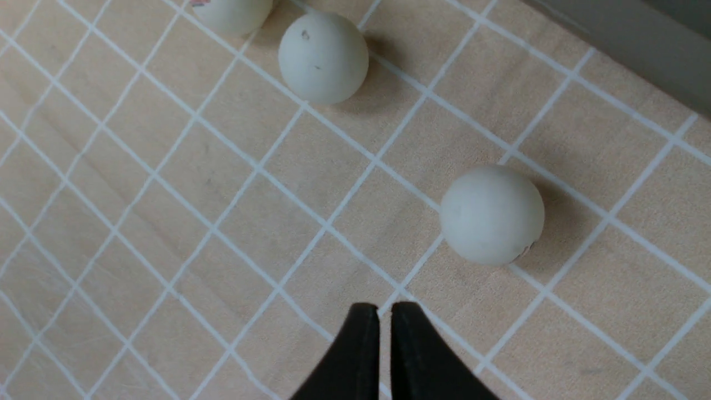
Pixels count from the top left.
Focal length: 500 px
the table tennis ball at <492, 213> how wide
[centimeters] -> 3.7 centimeters
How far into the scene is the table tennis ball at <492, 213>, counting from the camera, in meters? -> 0.183 meters
